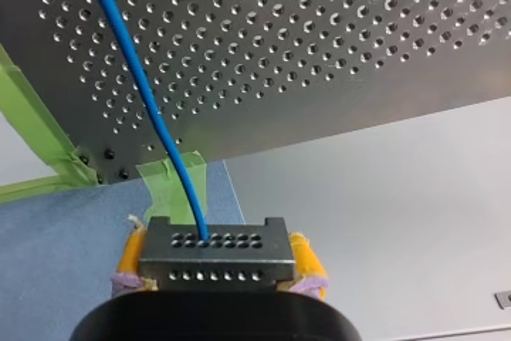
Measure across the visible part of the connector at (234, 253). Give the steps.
True size ~ 4.0 cm
Edges: (142, 252), (293, 254)
Size in the image = sqrt((293 - 142)**2 + (254 - 252)**2) = 151 px
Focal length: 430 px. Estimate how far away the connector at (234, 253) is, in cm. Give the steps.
Distance from the camera = focal length * true size / size in the image = 430 * 4.0 / 151 = 11.4 cm
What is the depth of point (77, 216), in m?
0.557
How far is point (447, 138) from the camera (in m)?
0.857
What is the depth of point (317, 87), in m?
0.372
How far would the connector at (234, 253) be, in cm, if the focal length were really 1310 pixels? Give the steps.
Distance from the camera = focal length * true size / size in the image = 1310 * 4.0 / 151 = 34.7 cm
